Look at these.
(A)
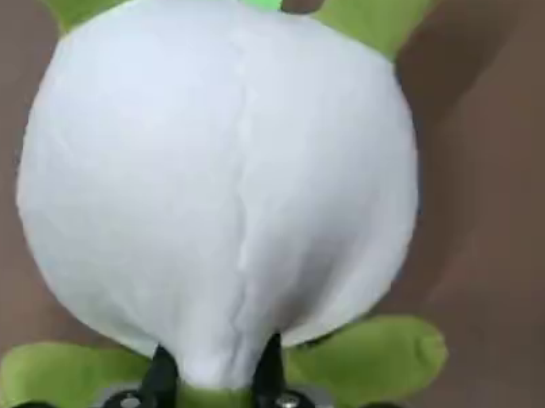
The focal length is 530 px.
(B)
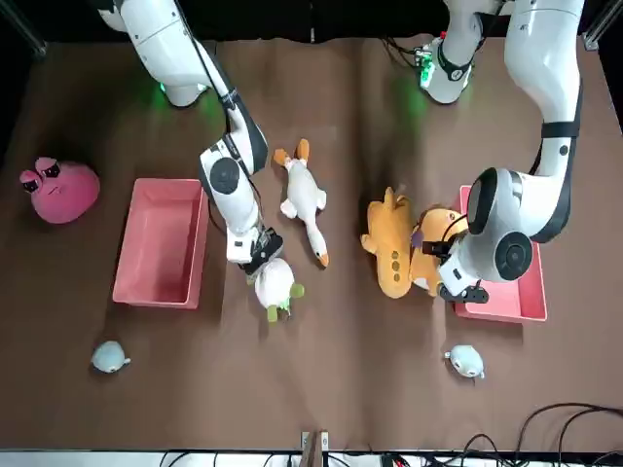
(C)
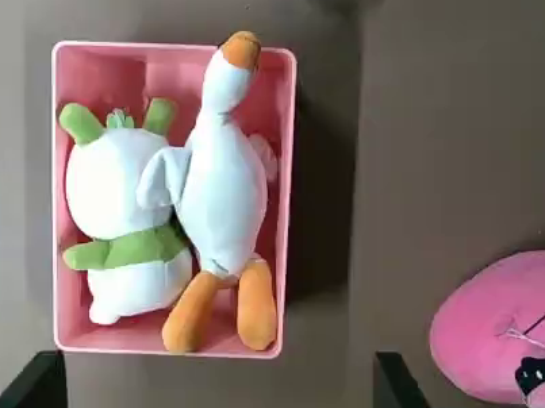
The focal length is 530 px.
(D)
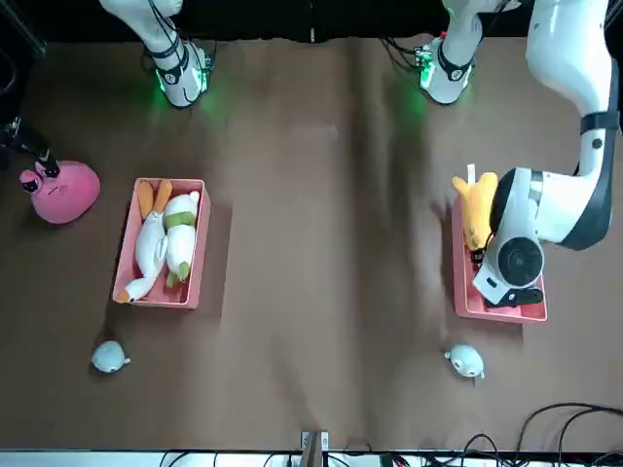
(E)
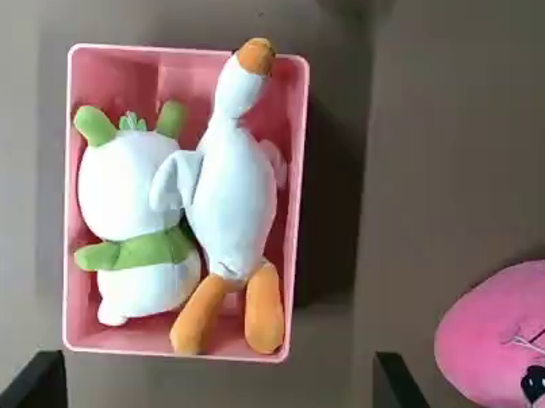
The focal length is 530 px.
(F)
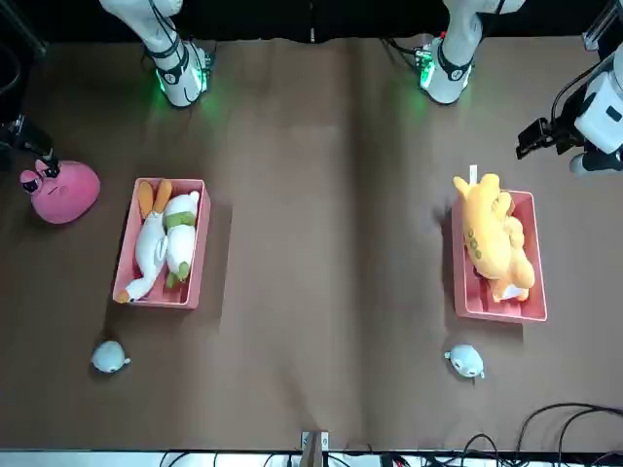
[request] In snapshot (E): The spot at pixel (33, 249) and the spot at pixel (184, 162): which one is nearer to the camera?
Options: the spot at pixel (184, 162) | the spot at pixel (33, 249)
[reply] the spot at pixel (184, 162)
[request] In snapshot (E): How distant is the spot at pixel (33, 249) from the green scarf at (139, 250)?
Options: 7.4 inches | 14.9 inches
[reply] 7.4 inches
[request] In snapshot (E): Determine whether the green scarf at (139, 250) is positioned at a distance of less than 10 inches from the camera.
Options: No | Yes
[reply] No
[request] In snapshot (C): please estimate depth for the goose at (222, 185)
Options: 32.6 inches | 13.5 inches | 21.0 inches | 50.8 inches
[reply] 21.0 inches
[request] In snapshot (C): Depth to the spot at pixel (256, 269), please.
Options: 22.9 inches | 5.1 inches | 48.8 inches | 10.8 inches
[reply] 22.9 inches
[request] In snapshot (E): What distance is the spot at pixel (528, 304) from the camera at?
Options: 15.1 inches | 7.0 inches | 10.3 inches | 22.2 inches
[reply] 22.2 inches
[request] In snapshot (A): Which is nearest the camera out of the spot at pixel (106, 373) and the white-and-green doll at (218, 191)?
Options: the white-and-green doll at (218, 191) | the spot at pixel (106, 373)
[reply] the white-and-green doll at (218, 191)
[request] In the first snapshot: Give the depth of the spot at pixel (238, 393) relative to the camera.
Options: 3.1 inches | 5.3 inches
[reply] 5.3 inches
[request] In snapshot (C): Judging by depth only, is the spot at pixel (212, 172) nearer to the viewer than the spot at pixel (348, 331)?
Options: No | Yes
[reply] Yes
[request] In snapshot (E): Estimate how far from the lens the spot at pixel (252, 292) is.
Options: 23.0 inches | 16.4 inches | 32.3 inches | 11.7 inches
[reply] 23.0 inches
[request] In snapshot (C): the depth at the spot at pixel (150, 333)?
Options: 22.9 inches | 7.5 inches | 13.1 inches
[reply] 22.9 inches
